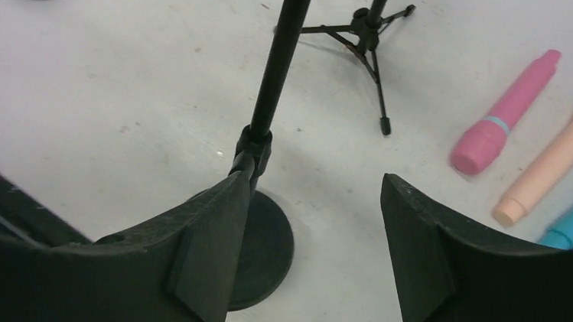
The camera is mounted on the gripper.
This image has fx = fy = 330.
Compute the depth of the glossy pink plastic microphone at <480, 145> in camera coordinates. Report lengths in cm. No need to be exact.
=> Maybe 38cm.
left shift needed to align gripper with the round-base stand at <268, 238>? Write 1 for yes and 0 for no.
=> 1
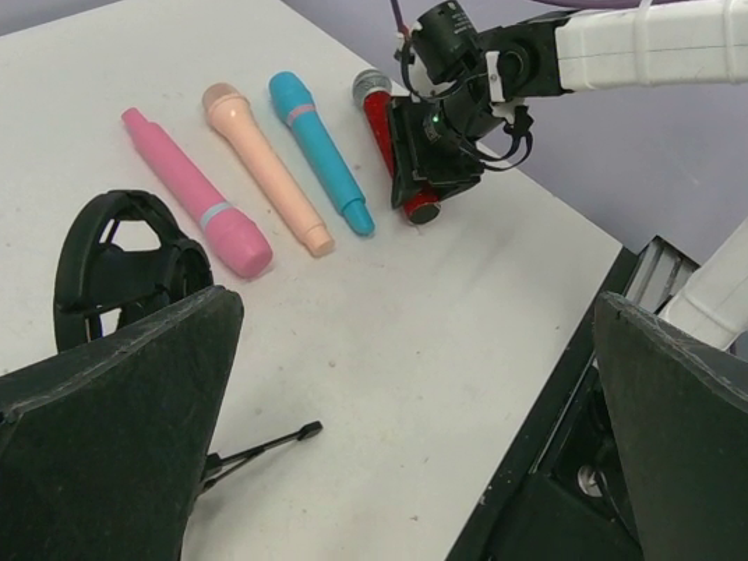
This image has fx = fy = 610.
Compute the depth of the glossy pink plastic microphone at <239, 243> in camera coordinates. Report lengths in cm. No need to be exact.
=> Maybe 56cm.
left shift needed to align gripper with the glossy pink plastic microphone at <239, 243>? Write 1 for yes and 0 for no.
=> 1
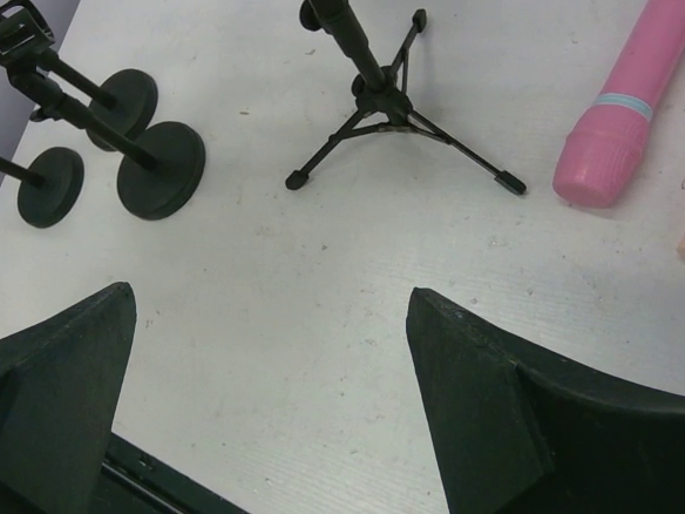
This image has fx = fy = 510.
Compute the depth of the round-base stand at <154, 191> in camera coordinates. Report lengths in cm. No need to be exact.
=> Maybe 55cm.
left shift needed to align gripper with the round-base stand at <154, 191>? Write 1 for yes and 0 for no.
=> 1
